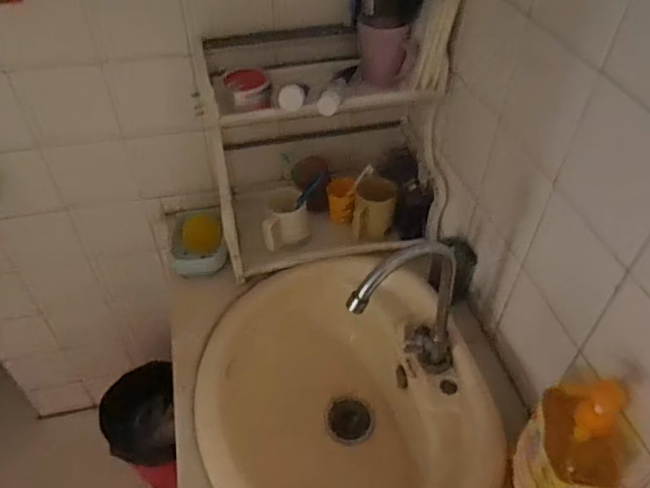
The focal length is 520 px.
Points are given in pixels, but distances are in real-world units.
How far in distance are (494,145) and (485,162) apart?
3.8 centimetres

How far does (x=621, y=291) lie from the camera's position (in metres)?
0.564

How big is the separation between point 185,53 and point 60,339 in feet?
2.556

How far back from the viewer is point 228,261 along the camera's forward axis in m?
0.961

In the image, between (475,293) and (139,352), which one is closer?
(475,293)

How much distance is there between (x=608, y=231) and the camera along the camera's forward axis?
0.567 metres

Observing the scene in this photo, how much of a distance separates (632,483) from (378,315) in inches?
17.64

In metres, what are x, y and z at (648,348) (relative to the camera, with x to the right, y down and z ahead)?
(0.333, 0.107, 0.539)

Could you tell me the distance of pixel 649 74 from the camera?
19.17 inches

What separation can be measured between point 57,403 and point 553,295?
51.21 inches

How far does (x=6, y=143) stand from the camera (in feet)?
2.975

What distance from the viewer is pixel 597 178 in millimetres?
572

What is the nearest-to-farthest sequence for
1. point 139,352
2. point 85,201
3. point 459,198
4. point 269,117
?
1. point 269,117
2. point 459,198
3. point 85,201
4. point 139,352

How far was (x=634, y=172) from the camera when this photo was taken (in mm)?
521

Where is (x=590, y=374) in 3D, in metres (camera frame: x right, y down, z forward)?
(0.319, 0.157, 0.629)

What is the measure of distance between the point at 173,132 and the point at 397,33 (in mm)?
453

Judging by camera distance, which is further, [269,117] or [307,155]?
[307,155]

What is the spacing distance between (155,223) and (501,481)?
813mm

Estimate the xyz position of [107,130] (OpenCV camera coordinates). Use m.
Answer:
(-0.403, -0.210, 0.971)

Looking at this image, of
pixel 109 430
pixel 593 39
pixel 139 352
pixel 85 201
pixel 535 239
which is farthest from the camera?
pixel 139 352

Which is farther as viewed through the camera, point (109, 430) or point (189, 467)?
point (109, 430)

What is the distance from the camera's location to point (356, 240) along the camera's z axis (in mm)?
1014

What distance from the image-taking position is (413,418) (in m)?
0.804
